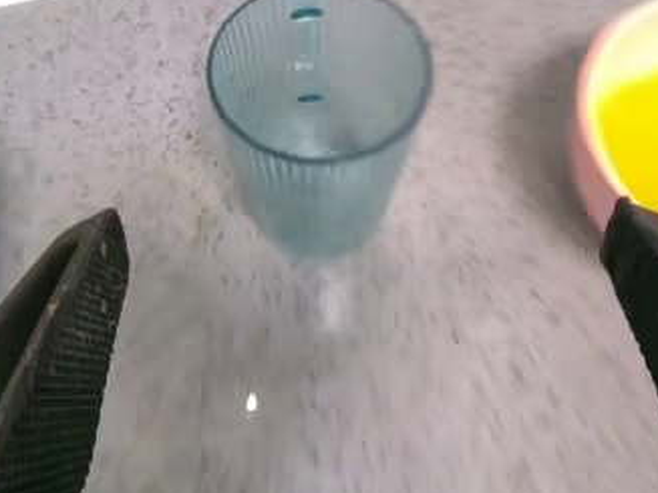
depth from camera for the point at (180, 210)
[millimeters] Roughly 335 mm from the viewpoint.
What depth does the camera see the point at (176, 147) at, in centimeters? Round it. 35 cm from the camera.
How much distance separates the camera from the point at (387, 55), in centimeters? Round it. It's 26 cm away.
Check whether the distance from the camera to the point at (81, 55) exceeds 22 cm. Yes
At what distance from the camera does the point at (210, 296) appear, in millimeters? About 317 mm from the camera.
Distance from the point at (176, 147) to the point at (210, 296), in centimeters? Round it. It comes to 9 cm.
